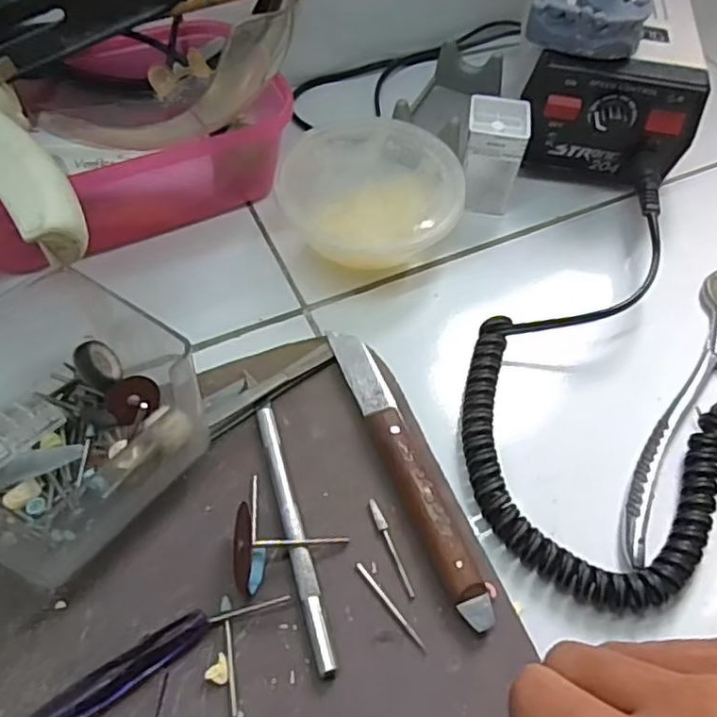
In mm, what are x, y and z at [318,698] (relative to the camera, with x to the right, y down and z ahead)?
(-15, 128, 252)

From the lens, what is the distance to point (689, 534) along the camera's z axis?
284 millimetres

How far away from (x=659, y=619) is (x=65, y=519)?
24.4 cm

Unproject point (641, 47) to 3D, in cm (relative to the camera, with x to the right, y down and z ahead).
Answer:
(16.6, -18.2, 36.4)

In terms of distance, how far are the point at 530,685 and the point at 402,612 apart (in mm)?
83

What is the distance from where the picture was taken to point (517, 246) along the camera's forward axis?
0.388 metres

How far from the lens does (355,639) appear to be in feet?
0.865

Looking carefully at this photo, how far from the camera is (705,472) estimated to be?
299mm

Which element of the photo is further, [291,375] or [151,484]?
[291,375]

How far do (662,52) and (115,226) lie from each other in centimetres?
33.0

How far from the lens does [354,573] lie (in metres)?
0.276

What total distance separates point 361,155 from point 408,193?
4.4cm

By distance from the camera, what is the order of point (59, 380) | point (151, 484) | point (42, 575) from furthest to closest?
point (59, 380) → point (151, 484) → point (42, 575)

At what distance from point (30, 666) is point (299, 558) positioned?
4.17 inches

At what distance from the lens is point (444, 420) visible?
0.319 m

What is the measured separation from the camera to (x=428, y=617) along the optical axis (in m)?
0.269

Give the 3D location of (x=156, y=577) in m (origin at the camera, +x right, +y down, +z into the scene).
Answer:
(-0.083, 0.090, 0.275)

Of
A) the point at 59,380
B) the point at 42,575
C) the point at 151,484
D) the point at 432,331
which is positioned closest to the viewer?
the point at 42,575

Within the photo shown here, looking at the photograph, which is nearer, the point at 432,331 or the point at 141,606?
the point at 141,606

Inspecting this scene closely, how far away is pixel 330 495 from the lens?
294 mm

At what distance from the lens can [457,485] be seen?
0.987 ft

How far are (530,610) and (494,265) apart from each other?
0.632 feet

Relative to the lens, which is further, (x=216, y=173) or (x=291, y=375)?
(x=216, y=173)
